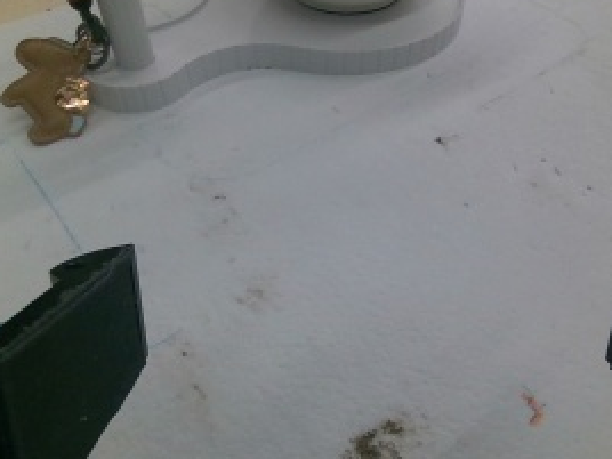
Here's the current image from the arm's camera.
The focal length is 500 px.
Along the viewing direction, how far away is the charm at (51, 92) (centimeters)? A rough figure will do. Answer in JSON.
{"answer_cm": 25}
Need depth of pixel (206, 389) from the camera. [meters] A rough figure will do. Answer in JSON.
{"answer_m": 0.17}
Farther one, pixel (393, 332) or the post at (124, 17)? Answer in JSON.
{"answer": "post at (124, 17)"}
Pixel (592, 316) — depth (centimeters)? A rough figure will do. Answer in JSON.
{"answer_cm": 19}
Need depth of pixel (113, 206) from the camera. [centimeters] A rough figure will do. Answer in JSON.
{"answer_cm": 22}
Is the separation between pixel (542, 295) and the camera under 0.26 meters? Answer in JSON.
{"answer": true}
